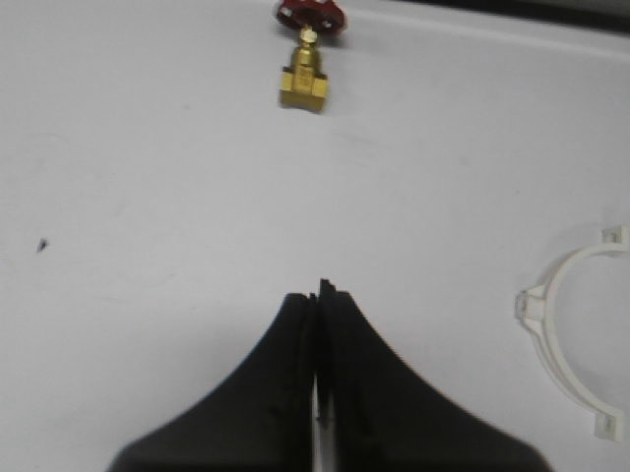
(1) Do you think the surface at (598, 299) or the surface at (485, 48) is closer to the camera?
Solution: the surface at (598, 299)
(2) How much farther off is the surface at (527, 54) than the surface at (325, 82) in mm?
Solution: approx. 56 mm
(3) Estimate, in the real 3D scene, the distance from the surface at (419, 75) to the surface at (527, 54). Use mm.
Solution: approx. 99 mm
